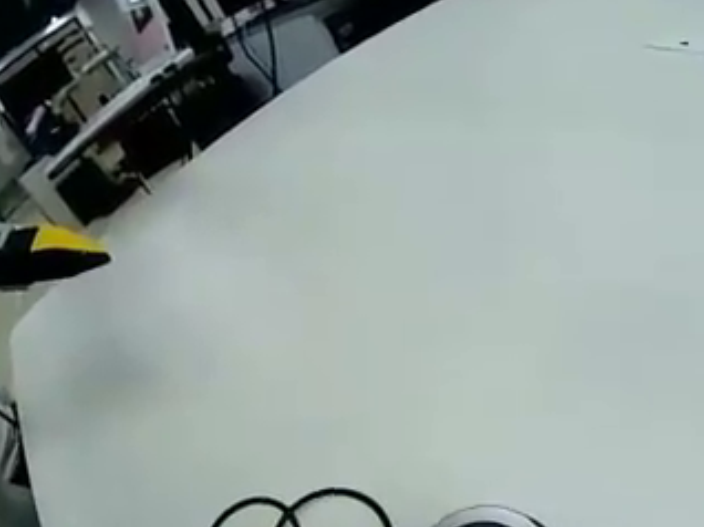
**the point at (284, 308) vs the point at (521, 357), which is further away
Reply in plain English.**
The point at (284, 308) is deeper.

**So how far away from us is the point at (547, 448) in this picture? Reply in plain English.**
I'd say 13.5 centimeters.

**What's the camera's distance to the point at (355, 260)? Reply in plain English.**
Estimated at 25.5 centimeters.

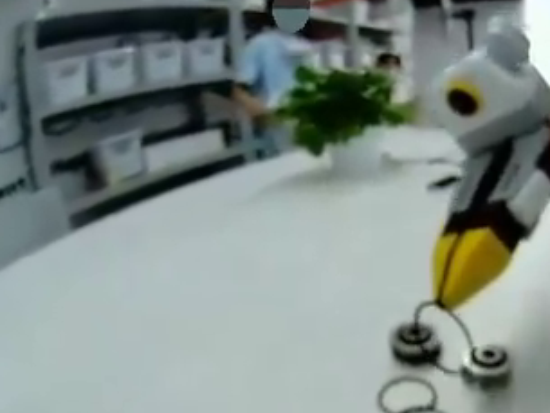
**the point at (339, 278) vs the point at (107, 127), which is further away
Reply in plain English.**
The point at (107, 127) is deeper.

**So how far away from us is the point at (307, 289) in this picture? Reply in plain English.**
I'd say 43.5 centimeters.

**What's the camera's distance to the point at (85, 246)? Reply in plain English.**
Estimated at 84.3 centimeters.

